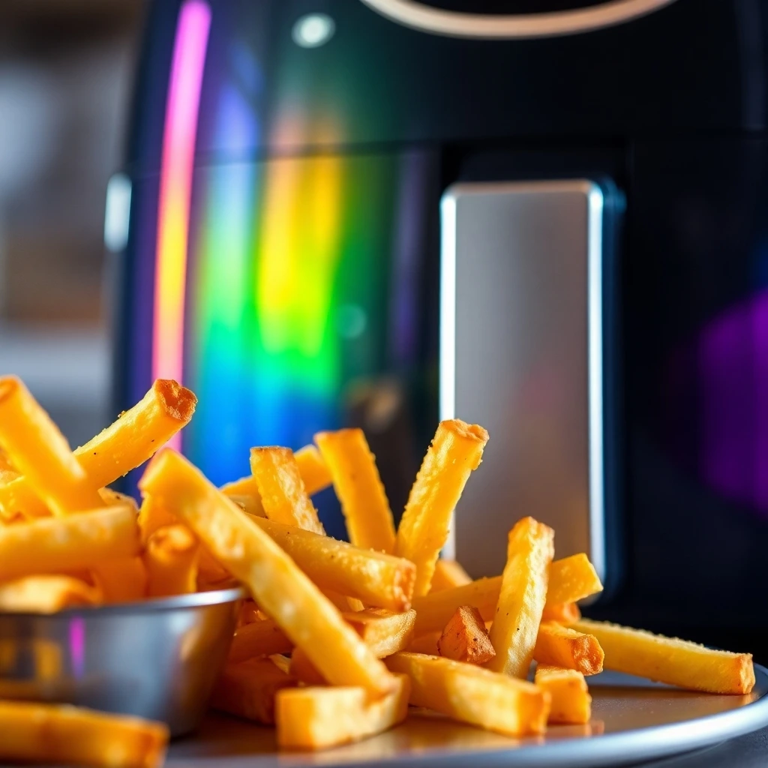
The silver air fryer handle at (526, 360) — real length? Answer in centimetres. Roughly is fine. 13 centimetres
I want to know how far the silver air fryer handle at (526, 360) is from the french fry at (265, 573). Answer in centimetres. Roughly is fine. 19 centimetres
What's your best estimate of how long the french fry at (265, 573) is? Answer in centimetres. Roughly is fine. 8 centimetres
